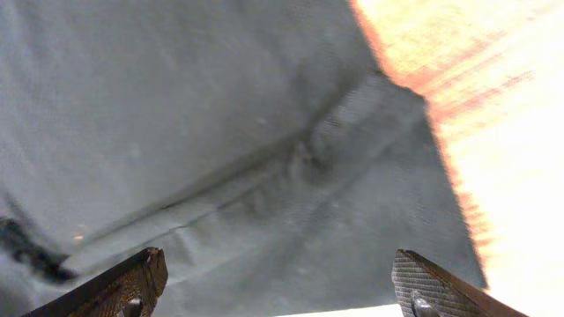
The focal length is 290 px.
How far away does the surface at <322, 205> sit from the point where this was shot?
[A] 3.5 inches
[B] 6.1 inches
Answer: [B] 6.1 inches
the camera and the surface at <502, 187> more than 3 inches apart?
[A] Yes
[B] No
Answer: [A] Yes
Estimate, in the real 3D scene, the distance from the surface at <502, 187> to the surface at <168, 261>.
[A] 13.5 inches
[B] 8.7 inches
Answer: [B] 8.7 inches
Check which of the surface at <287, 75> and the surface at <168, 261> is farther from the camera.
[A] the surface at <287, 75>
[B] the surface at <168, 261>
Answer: [B] the surface at <168, 261>
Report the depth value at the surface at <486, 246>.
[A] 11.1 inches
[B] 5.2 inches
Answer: [B] 5.2 inches
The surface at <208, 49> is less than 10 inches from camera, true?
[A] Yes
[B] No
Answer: [A] Yes
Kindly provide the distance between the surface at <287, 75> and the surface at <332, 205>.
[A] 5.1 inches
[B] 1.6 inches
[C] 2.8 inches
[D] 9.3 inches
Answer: [C] 2.8 inches
